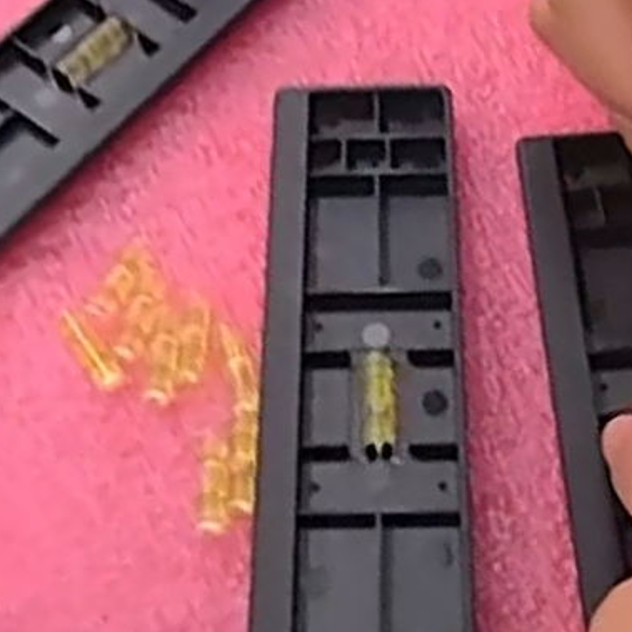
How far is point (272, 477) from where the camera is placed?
254 millimetres

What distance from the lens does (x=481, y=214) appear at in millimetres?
284

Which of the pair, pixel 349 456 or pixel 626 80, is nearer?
pixel 626 80

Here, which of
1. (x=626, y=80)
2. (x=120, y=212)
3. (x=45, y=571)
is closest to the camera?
(x=626, y=80)

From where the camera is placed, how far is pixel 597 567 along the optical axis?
0.801 feet

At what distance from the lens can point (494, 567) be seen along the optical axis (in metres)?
0.246

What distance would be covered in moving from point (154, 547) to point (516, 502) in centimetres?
7.3

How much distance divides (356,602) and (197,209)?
99 millimetres

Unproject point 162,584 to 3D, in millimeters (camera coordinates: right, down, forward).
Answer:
(-30, 52, 251)

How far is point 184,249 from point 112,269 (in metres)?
0.017

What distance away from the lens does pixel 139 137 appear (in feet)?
0.982

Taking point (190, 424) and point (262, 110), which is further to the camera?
point (262, 110)

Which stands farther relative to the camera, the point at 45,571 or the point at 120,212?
the point at 120,212

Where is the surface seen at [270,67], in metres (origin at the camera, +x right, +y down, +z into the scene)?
(-0.011, -0.062, 0.309)

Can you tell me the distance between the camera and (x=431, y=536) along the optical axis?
0.815ft

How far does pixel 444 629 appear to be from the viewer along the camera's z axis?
0.787 ft

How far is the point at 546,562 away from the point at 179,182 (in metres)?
0.121

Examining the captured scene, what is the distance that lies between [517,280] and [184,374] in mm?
76

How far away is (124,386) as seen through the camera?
26.9 centimetres

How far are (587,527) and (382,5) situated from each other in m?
0.145

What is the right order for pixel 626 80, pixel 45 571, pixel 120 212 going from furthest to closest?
pixel 120 212 > pixel 45 571 > pixel 626 80

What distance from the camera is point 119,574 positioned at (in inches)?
9.93

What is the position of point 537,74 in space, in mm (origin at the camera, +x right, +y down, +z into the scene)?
(55, -60, 302)
